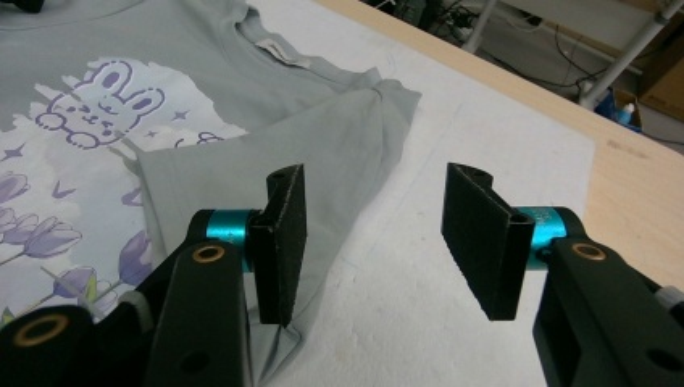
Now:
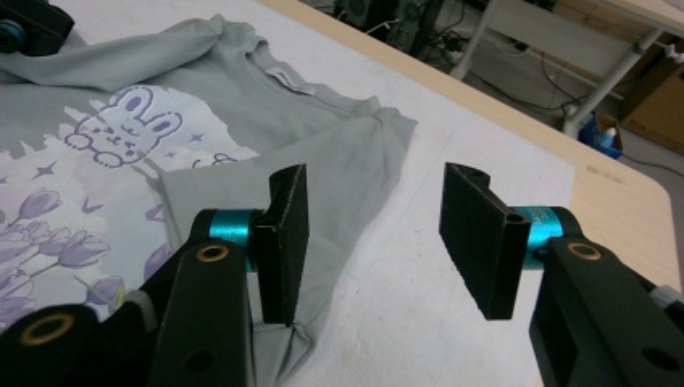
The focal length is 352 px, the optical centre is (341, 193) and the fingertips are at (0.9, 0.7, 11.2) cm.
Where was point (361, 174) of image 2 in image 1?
[359, 151]
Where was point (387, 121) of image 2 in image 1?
[388, 94]
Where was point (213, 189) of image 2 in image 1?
[197, 171]
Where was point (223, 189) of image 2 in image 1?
[207, 170]
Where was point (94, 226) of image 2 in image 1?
[65, 212]
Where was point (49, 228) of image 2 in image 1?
[15, 214]
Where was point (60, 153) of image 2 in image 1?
[30, 135]
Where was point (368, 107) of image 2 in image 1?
[367, 79]
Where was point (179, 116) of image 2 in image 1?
[161, 93]
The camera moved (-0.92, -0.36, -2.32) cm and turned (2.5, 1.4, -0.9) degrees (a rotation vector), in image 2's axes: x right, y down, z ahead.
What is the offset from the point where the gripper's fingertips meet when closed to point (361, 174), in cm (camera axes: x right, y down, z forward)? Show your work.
Match in image 1: (359, 151)
Lens distortion: small
Corrected for the turn = (359, 151) rotated by (-2.5, -1.4, 0.9) degrees = (351, 167)
Shift in x = 351 − 361 = -10 px
Pixels from centre = 351 − 341 = 10 px
Depth = (focal length × move right − pixels from centre × move ahead) / shift = (352 × (-0.92) − 10 × (-2.32)) / (-10) = (-323.84 − (-23.2)) / (-10) = -300.64 / (-10) = 30.1 cm
Right of the camera = (x − centre x) × depth / focal length = (361 − 341) × 30.1 / 352 = 1.7 cm
Down from the camera = (y − centre y) × depth / focal length = (174 − 193) × 30.1 / 352 = -1.6 cm
From the fingertips = (right, down, depth) − fingertips = (1.7, -1.6, 30.1) − (0.9, 0.7, 11.2) = (0.8, -2.3, 18.9) cm
Between the fingers? no
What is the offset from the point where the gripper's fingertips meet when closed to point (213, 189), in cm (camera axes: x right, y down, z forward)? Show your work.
Match in image 1: (197, 171)
Lens distortion: small
Corrected for the turn = (197, 171) rotated by (-2.5, -1.4, 0.9) degrees = (187, 184)
Shift in x = 187 − 213 = -26 px
Pixels from centre = 187 − 341 = -154 px
Depth = (focal length × move right − pixels from centre × move ahead) / shift = (352 × (-0.92) − (-154) × (-2.32)) / (-26) = (-323.84 − 357.28) / (-26) = -681.12 / (-26) = 26.2 cm
Right of the camera = (x − centre x) × depth / focal length = (213 − 341) × 26.2 / 352 = -9.5 cm
Down from the camera = (y − centre y) × depth / focal length = (189 − 193) × 26.2 / 352 = -0.3 cm
From the fingertips = (right, down, depth) − fingertips = (-9.5, -0.3, 26.2) − (0.9, 0.7, 11.2) = (-10.4, -1.0, 15.0) cm
Between the fingers? no
